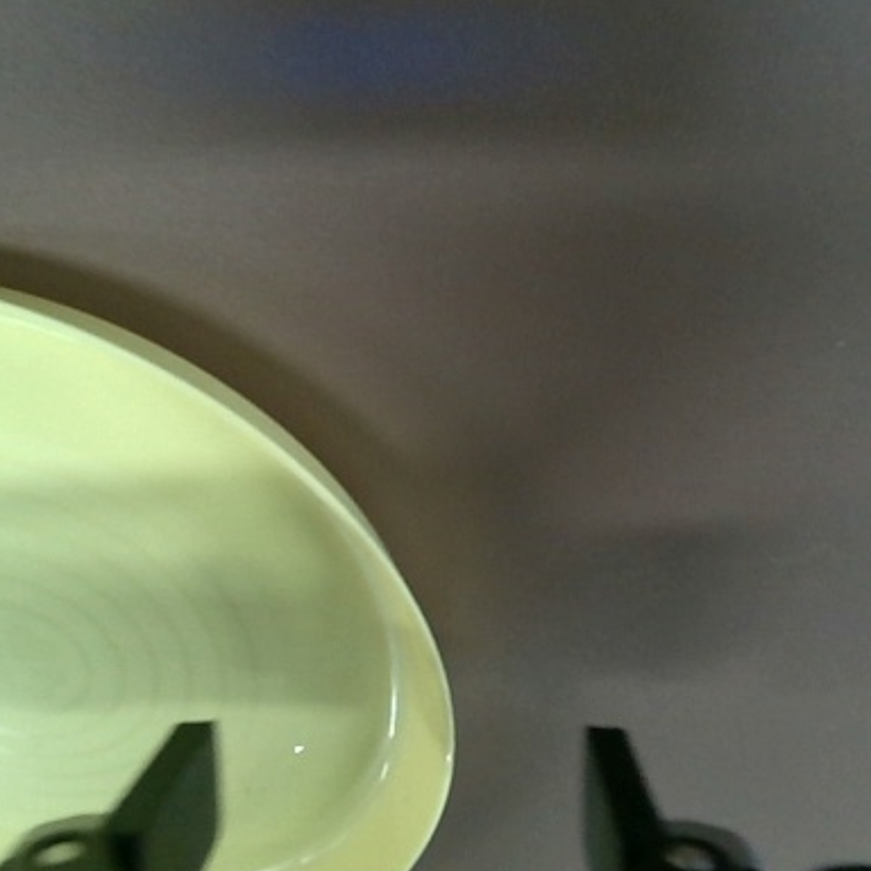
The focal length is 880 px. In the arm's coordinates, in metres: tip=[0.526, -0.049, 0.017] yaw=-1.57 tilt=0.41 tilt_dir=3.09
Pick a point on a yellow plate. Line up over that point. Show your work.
Yellow plate: at (28, 545)
Where the gripper would land: (411, 703)
Gap right in the image ≈ -0.070 m
Gap up in the image ≈ 0.036 m
Image right, in the arm's axes = (cos(yaw), sin(yaw)) = (cos(-1.57), sin(-1.57)) = (0.001, -1.000)
Image up, in the arm's axes = (-sin(yaw), cos(yaw)) = (1.000, 0.001)
Move = gap right × image right + gap up × image up = -0.070 × (0.001, -1.000) + 0.036 × (1.000, 0.001) = (0.036, 0.070) m
New position = tip + move = (0.526, -0.049) + (0.036, 0.070) = (0.562, 0.021) m
Length of the move = √(0.036² + 0.070²) = 0.079 m
Lined up to begin with (within 0.02 m)? 0.079 ≥ 0.02, so no
